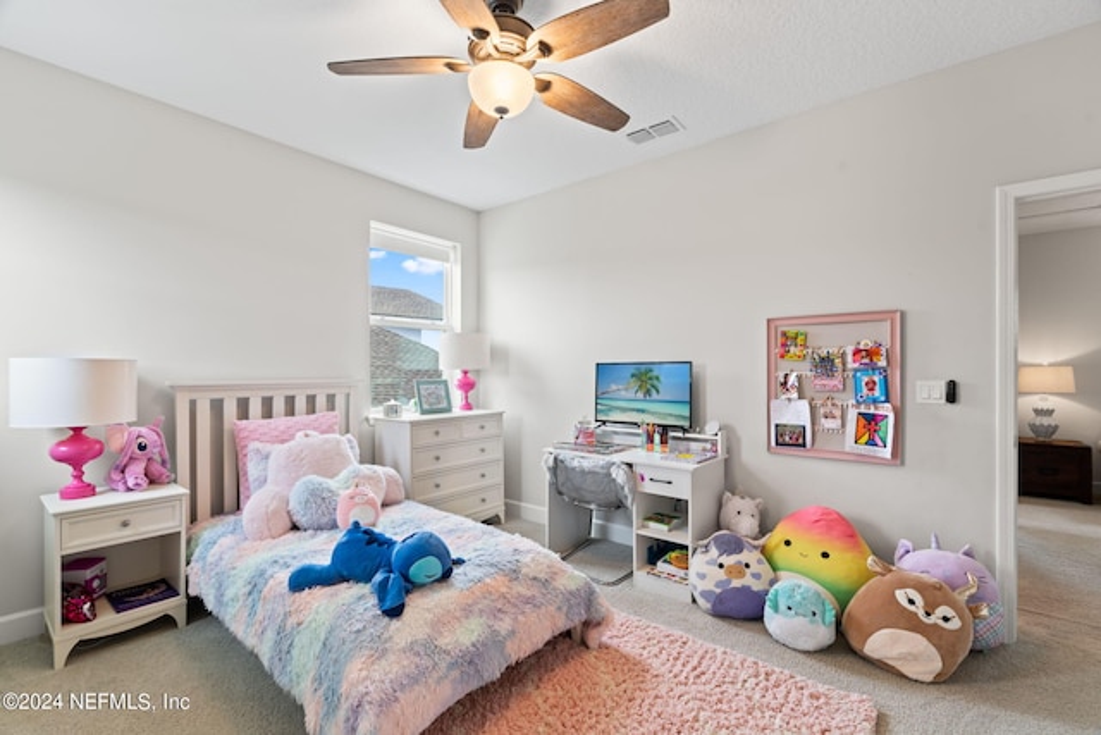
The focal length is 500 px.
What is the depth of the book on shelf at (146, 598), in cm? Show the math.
Edges: (109, 604), (172, 586)
Real size ≈ 31.4 cm
Size in the image = √((172 − 109)² + (604 − 586)²) = 66 px
Distance from the camera = focal length × real size ÷ size in the image = 500 × 31.4 ÷ 66 = 237.9 cm
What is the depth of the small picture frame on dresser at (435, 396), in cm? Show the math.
Edges: (415, 396), (450, 396)
Real size ≈ 25.8 cm
Size in the image = 450 − 415 = 35 px
Distance from the camera = focal length × real size ÷ size in the image = 500 × 25.8 ÷ 35 = 368.6 cm
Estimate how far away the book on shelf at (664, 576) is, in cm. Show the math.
Edges: (647, 574), (687, 579)
Real size ≈ 22.6 cm
Size in the image = √((687 − 647)² + (579 − 574)²) = 40 px
Distance from the camera = focal length × real size ÷ size in the image = 500 × 22.6 ÷ 40 = 282.5 cm
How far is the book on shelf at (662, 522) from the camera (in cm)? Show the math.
Edges: (643, 518), (682, 524)
Real size ≈ 23.2 cm
Size in the image = √((682 − 643)² + (524 − 518)²) = 39 px
Distance from the camera = focal length × real size ÷ size in the image = 500 × 23.2 ÷ 39 = 297.4 cm
